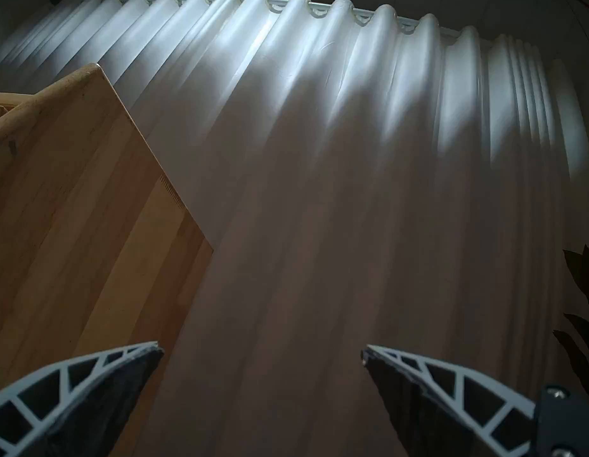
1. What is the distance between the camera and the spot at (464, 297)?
~93.2 centimeters
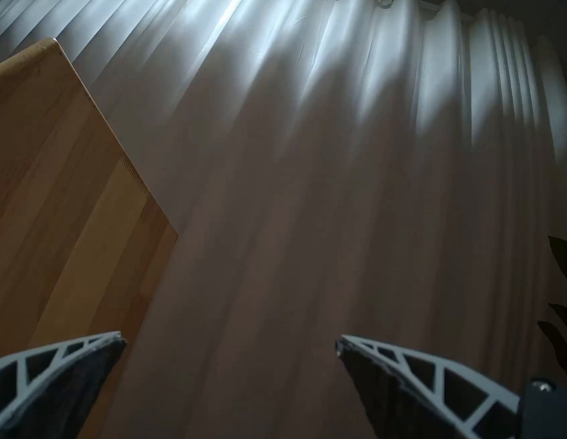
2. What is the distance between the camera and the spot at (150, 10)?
~143.0 centimeters
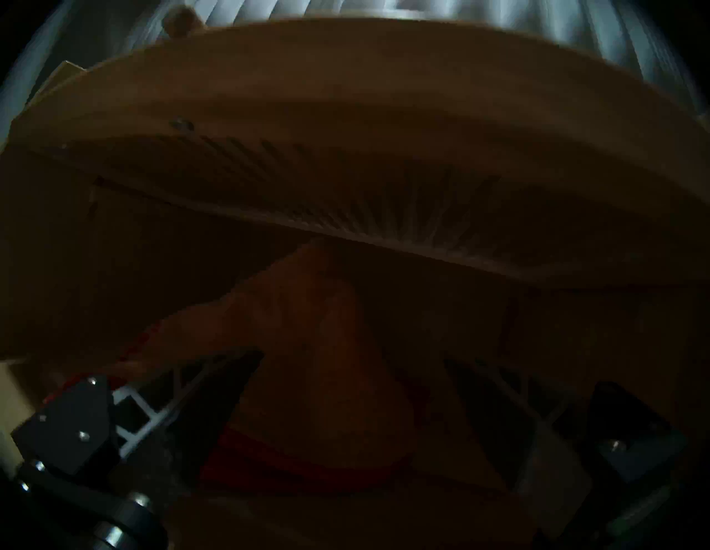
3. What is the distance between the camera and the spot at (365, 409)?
~15.5 centimeters
